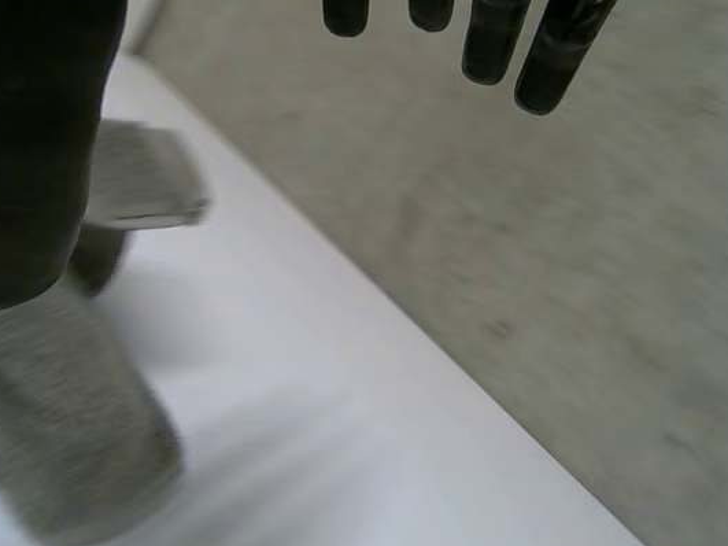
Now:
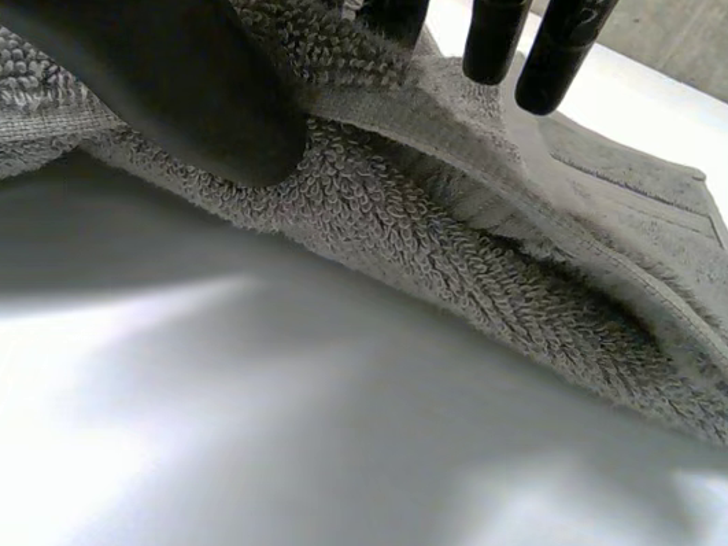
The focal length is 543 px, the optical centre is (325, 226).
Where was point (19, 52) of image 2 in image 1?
out of view
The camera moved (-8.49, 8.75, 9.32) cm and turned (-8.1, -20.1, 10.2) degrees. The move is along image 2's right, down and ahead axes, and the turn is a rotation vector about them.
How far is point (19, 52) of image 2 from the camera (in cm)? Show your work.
Match in image 1: out of view, so can't triangulate
Depth by eye: about 14.0 cm
